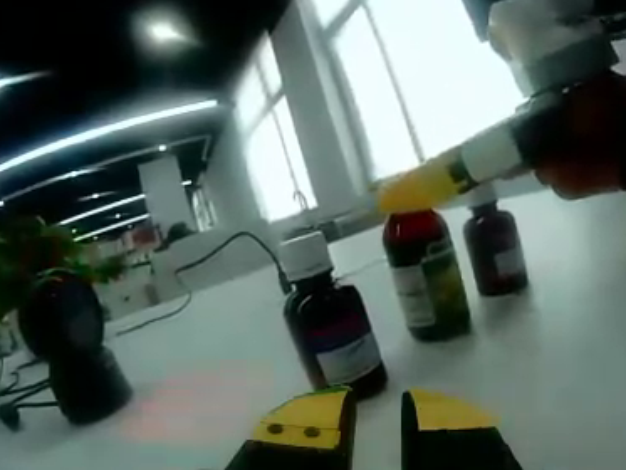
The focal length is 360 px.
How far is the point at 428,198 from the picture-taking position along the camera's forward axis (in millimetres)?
207

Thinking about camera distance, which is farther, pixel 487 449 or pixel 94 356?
pixel 94 356

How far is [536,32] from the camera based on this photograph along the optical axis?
14.8 cm

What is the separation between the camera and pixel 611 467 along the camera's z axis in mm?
72

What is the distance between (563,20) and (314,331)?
0.755 feet

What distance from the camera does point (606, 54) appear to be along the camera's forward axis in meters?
0.13

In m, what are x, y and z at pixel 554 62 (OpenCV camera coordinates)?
(0.130, -0.100, 0.147)

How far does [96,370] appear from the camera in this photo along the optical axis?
287 mm

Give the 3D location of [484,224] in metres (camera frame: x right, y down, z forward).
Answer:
(0.136, -0.010, 0.260)

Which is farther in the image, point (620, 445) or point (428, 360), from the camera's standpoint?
point (428, 360)

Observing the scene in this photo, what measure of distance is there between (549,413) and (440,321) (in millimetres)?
108

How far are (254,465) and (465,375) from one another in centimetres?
15.2

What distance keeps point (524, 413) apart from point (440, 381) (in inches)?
2.49

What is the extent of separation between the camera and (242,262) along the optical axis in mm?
1274

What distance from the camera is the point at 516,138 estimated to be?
16.8 centimetres

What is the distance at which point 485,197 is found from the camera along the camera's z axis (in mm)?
263

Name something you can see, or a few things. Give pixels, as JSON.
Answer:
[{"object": "white table", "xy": [623, 336]}]
